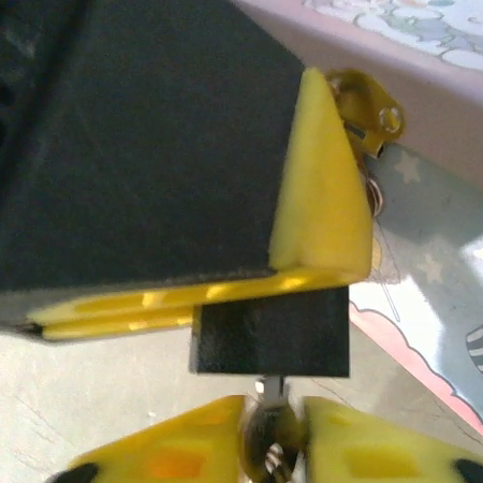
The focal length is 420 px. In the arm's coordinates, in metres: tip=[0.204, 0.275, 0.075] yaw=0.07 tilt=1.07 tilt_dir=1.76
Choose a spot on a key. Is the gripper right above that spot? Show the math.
Key: pixel (274, 457)
Going straight down, the gripper lands at: (275, 418)
Offset right in the picture ≈ 0.001 m
Offset up in the picture ≈ -0.010 m
Picture right, in the arm's axes = (cos(yaw), sin(yaw)) = (cos(0.07), sin(0.07)) = (0.998, 0.070)
Picture up, in the arm's axes = (-sin(yaw), cos(yaw)) = (-0.070, 0.998)
Move = offset right * picture right + offset up * picture up = 0.001 * (0.998, 0.070) + (-0.010) * (-0.070, 0.998) = (0.002, -0.010) m
Goal = tip + move = (0.204, 0.275) + (0.002, -0.010) = (0.206, 0.265) m
Distance to move = sqrt(0.002^2 + (-0.010)^2) = 0.010 m
Lined up (within 0.02 m)? 0.010 < 0.02, so yes
